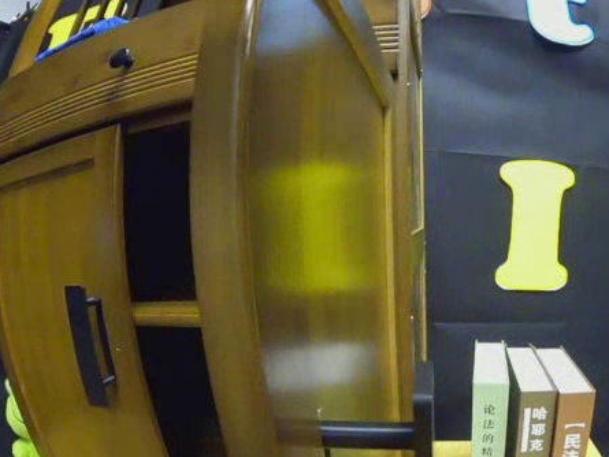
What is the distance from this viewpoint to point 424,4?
888mm

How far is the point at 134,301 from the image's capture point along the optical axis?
0.47m

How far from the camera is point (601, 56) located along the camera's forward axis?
0.80 m

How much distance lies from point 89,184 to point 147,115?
0.10 m

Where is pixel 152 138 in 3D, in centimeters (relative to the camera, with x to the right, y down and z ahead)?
(-18.6, -12.5, 49.6)

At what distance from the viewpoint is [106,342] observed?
1.452 ft

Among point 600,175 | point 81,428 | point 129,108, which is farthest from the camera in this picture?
point 600,175

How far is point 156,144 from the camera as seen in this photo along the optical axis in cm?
51.0

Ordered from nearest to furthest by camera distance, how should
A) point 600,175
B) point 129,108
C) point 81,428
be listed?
point 129,108, point 81,428, point 600,175

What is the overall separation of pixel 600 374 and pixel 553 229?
42.8cm

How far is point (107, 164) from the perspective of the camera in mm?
439

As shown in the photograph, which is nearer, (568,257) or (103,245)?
(103,245)

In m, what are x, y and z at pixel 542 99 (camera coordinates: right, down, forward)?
(0.495, -0.351, 0.833)

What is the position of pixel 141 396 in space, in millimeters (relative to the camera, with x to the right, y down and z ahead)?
(-196, 198, 441)

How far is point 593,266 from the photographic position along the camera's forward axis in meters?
0.81

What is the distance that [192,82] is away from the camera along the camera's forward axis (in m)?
0.41

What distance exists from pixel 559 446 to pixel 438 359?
55.2 centimetres

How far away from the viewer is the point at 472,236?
2.866ft

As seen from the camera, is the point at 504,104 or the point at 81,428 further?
the point at 504,104

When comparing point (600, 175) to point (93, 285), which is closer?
point (93, 285)

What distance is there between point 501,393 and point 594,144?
727mm

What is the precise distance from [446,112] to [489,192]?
0.711 ft

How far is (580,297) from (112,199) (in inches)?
36.44
